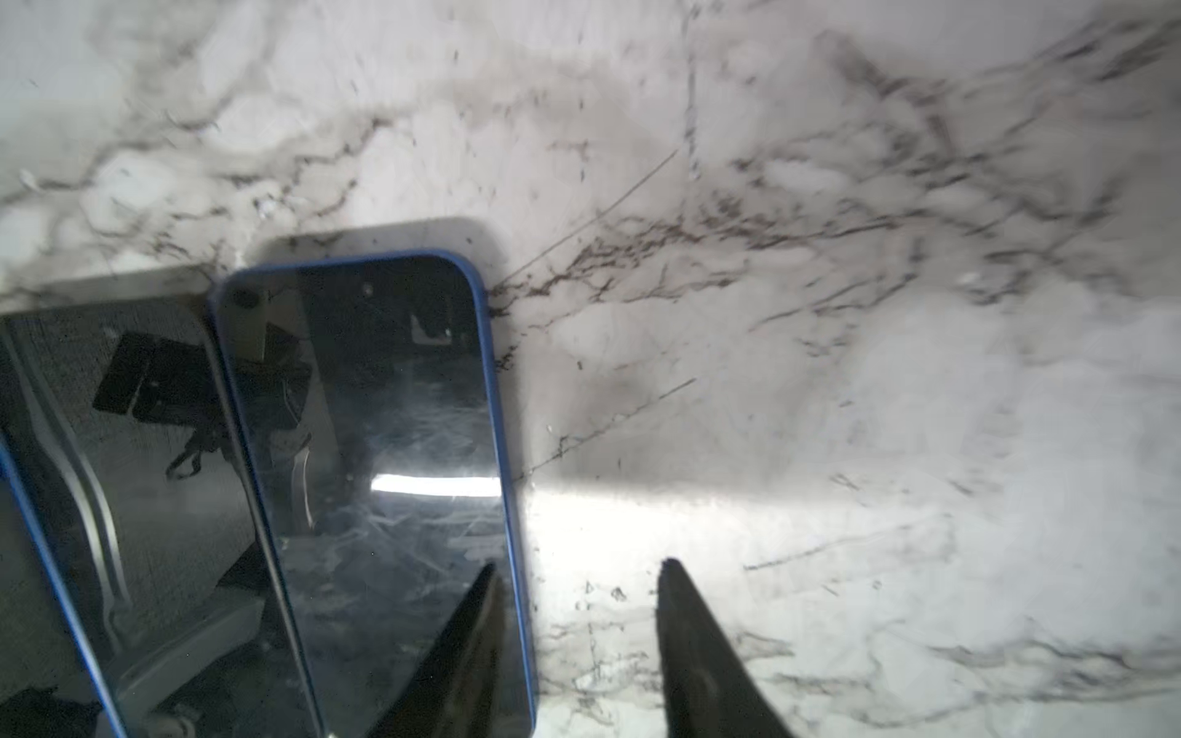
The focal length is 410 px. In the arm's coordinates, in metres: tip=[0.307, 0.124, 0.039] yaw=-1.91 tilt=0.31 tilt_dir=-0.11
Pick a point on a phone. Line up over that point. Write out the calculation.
Phone: at (358, 342)
Where the gripper would land: (576, 518)
Error right in the image ≈ -0.055 m
Error up in the image ≈ 0.052 m
Image right, in the arm's axes = (cos(yaw), sin(yaw)) = (cos(-1.91), sin(-1.91)) = (-0.333, -0.943)
Image up, in the arm's axes = (-sin(yaw), cos(yaw)) = (0.943, -0.333)
Move = error right · image right + error up · image up = -0.055 · (-0.333, -0.943) + 0.052 · (0.943, -0.333) = (0.067, 0.035) m
Target = tip + move = (0.307, 0.124) + (0.067, 0.035) = (0.374, 0.159) m
Distance to move = √(0.067² + 0.035²) = 0.076 m
Already lined up (within 0.02 m)? 0.076 ≥ 0.02, so no
